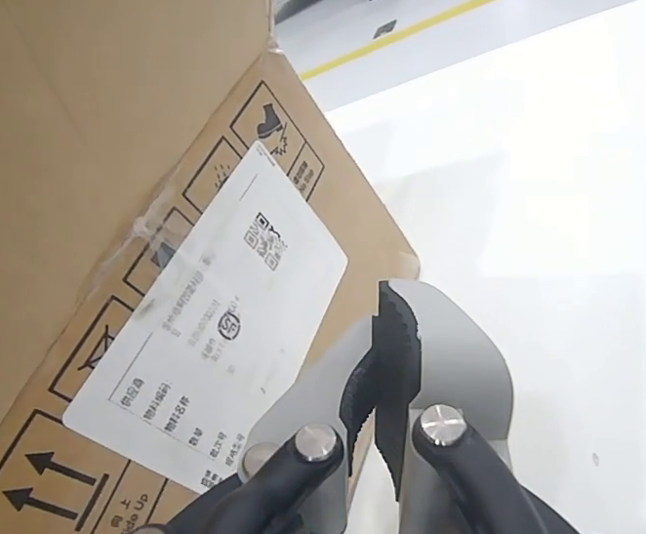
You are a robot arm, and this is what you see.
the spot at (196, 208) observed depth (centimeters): 18
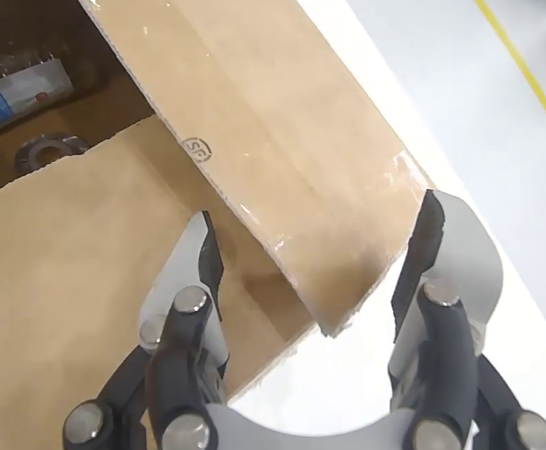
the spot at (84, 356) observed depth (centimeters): 12
